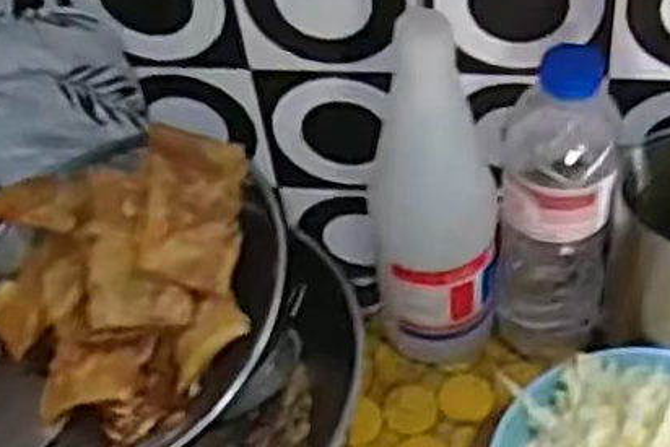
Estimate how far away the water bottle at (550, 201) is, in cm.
56.8
